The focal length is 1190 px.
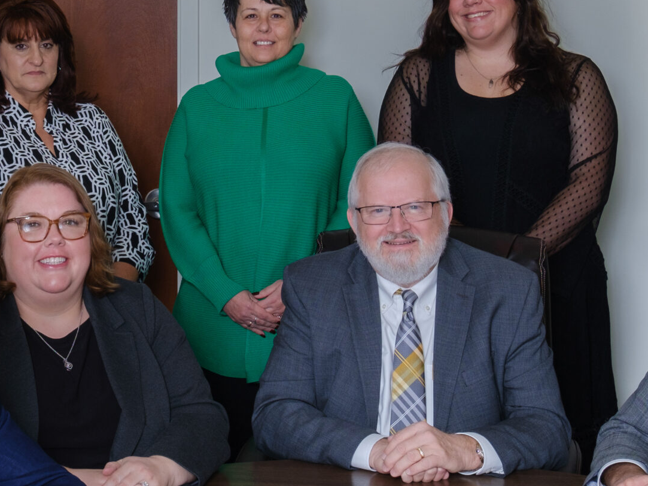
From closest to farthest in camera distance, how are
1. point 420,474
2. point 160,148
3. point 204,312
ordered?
point 420,474
point 204,312
point 160,148

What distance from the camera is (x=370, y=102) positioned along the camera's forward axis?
172 inches

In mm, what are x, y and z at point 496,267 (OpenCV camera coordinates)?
(392, 57, 2760)

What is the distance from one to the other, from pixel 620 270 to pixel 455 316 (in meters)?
1.75

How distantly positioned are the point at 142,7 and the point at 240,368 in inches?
64.5

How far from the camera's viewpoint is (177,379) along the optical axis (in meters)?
2.66

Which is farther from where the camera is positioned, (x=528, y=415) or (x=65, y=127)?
(x=65, y=127)

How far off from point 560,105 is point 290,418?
1.38 metres

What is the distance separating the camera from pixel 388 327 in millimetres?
2743

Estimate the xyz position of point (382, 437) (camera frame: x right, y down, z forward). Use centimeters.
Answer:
(11, 39, 238)

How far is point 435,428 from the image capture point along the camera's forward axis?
7.98 ft

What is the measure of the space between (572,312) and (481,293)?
2.92 feet

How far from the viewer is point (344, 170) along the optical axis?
11.8 ft

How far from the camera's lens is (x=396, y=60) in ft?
14.2

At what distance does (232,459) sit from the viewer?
3.64m

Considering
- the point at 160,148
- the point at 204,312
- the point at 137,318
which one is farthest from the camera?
the point at 160,148

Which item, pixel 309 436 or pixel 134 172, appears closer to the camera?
pixel 309 436

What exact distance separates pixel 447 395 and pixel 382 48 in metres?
1.98

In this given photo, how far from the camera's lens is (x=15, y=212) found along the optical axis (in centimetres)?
256

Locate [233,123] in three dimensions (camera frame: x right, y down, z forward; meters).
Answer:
(-0.27, -0.36, 3.54)

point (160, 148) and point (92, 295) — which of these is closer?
point (92, 295)

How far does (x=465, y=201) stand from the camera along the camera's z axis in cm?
346

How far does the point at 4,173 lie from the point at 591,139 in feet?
5.49
